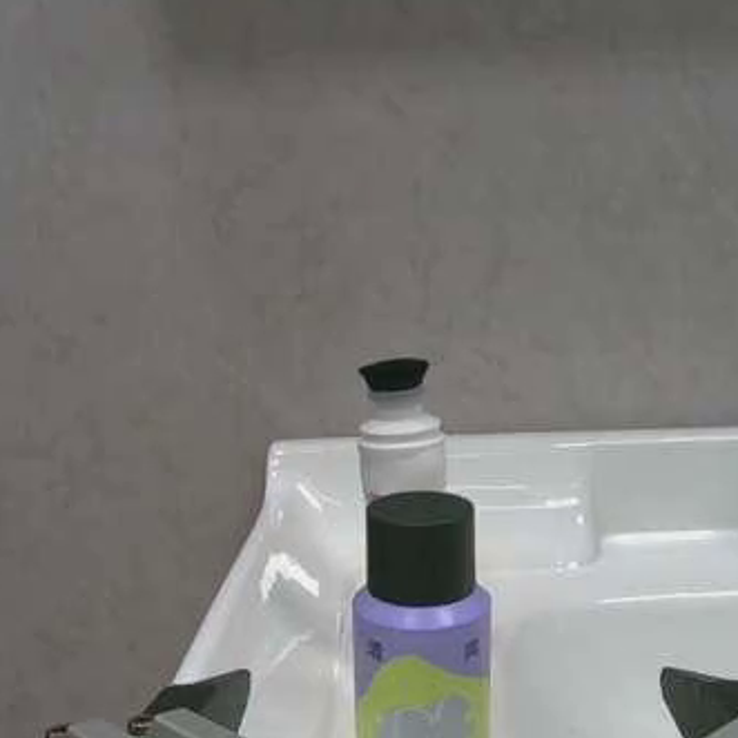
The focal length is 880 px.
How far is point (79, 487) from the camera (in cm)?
61.4
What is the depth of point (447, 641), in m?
0.268
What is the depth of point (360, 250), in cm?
57.6
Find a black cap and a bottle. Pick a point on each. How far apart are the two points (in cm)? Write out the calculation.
Black cap: at (420, 529), depth ≈ 26.1 cm
Bottle: at (420, 607), depth ≈ 27.0 cm
Gap across the image ≈ 2.4 cm
Depth gap = 27.0 - 26.1 = 0.9 cm
Total distance = √(gap across the image² + depth gap²) = √(2.4² + 0.9²) = 2.6 cm
